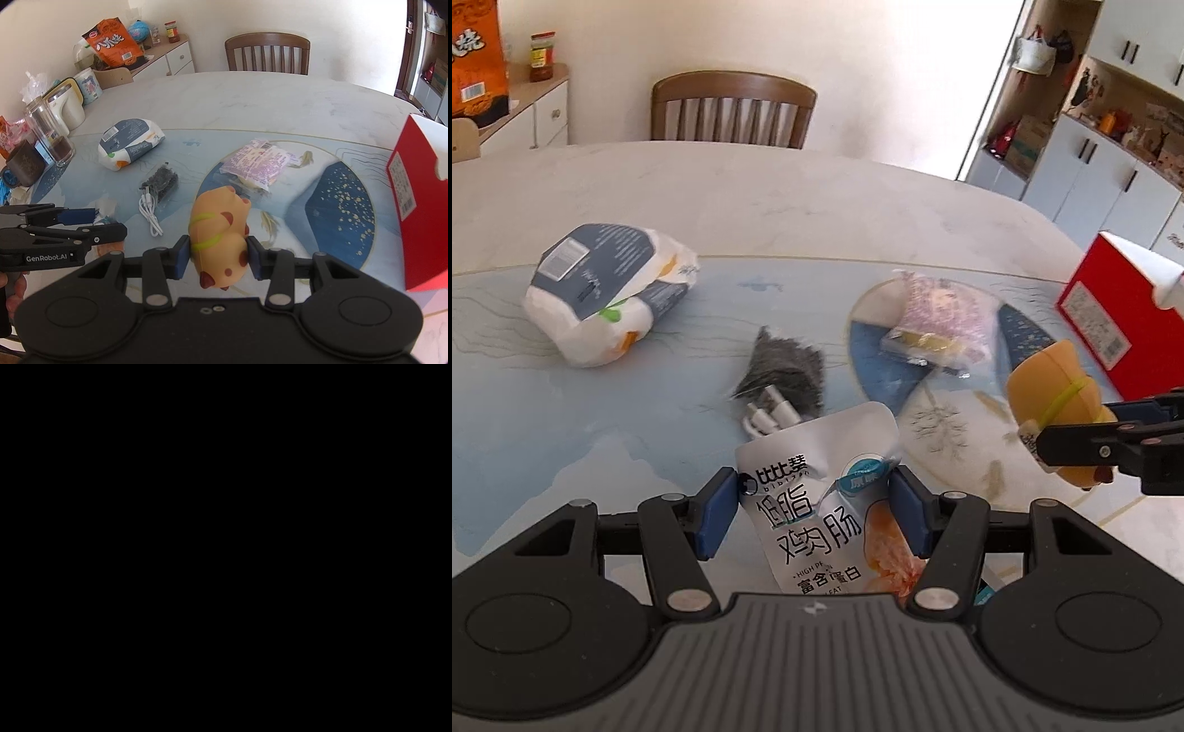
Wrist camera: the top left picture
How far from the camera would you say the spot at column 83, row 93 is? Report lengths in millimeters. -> ~596 millimeters
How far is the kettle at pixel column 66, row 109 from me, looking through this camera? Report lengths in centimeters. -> ~45.7 centimeters
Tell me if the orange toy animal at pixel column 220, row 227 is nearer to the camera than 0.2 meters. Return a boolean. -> true
